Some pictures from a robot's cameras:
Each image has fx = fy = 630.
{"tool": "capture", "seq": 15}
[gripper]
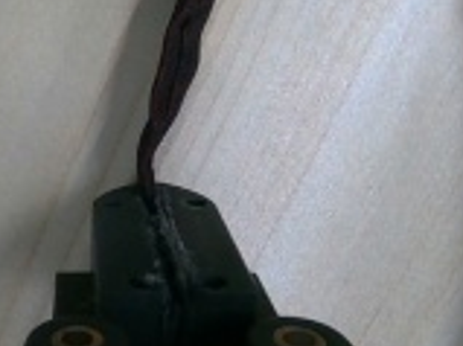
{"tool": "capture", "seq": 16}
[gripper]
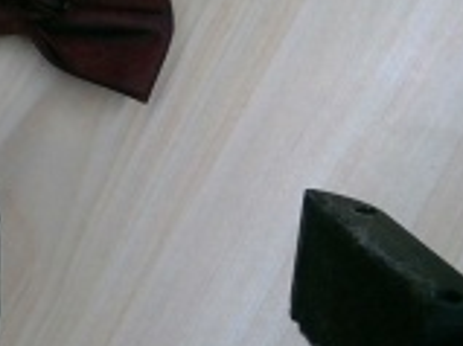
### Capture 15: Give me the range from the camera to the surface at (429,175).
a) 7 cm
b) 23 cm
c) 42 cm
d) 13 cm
d) 13 cm

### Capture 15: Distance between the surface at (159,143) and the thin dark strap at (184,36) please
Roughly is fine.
2 cm

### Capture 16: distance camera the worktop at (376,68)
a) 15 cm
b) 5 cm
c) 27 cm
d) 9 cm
c) 27 cm

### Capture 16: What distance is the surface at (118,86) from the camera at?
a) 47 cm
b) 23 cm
b) 23 cm

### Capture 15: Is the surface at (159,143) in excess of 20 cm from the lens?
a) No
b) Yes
a) No

